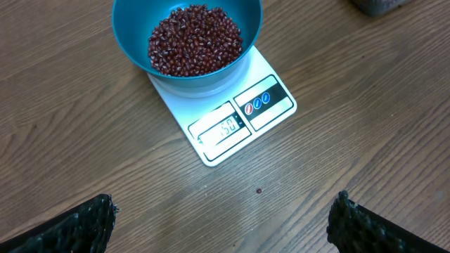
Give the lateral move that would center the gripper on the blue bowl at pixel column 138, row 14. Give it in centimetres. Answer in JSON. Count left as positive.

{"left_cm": 10.9}

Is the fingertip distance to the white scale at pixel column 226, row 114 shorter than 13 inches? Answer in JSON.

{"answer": true}

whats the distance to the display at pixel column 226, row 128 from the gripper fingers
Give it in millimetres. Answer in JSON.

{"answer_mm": 212}

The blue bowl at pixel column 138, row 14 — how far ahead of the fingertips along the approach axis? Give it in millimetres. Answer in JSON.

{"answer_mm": 245}

